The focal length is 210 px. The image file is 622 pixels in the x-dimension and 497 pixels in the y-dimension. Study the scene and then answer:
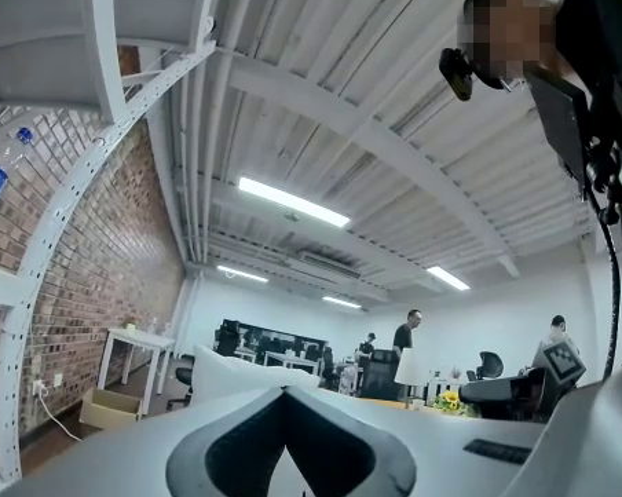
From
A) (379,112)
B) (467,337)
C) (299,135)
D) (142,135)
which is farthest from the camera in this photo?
(467,337)

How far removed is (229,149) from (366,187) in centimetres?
170.9

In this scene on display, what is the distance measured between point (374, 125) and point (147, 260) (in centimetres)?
292.1

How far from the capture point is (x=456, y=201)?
217.8 centimetres

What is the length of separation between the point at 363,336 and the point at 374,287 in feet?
4.174

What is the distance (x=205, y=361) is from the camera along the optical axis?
0.427 meters

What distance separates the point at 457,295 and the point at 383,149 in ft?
12.408

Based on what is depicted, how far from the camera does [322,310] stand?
475.1 centimetres

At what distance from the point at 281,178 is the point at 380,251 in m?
2.164

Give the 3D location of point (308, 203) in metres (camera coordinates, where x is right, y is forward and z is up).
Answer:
(-0.017, 2.071, 0.453)

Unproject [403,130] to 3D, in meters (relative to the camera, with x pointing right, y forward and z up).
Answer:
(0.885, 1.821, 1.130)

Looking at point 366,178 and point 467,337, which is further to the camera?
point 467,337

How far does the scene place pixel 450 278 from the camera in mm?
3094

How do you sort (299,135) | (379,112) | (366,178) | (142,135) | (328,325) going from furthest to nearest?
(328,325), (366,178), (299,135), (379,112), (142,135)

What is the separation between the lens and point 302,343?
4.380m

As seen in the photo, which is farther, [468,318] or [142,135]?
[468,318]

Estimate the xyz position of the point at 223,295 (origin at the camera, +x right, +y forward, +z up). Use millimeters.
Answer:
(-1907, 4200, -1003)

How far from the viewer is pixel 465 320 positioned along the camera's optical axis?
3.606m

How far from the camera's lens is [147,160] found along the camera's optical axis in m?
1.503

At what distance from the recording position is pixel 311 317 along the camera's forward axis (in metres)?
4.627

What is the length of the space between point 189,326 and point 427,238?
16.214 ft

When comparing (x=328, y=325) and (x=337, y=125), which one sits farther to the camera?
(x=328, y=325)

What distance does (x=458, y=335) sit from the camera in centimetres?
361.1
